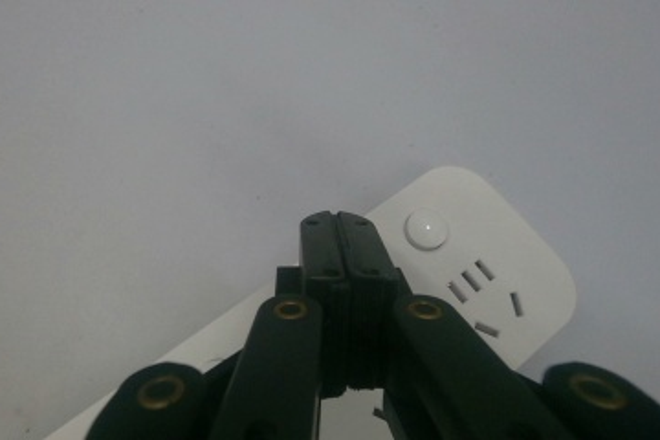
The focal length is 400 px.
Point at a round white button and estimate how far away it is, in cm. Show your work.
Location: (424, 224)
Endpoints: (411, 215), (441, 245)
Apparent span = √((441 − 411)² + (245 − 215)²) = 42 px
Real span ≈ 1.4 cm
Distance from the camera = focal length × real span / apparent span = 400 × 1.4 / 42 = 13.3 cm
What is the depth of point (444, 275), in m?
0.127
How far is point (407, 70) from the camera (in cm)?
19.5
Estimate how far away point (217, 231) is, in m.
0.164
